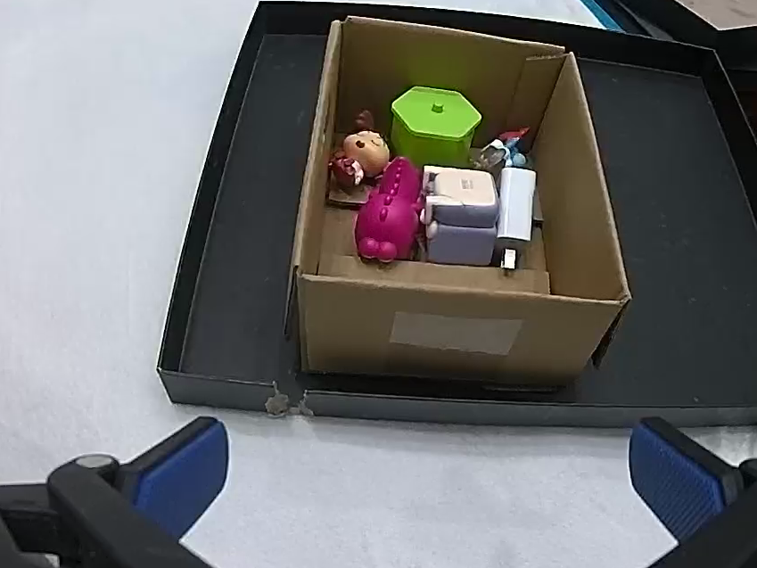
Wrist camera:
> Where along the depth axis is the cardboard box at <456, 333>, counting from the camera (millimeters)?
From the lens, the cardboard box at <456, 333> is about 301 mm away.
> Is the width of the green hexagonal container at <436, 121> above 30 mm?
yep
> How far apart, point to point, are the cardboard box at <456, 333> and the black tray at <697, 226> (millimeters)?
The Euclidean distance from the cardboard box at <456, 333> to the black tray at <697, 226> measures 250 mm.
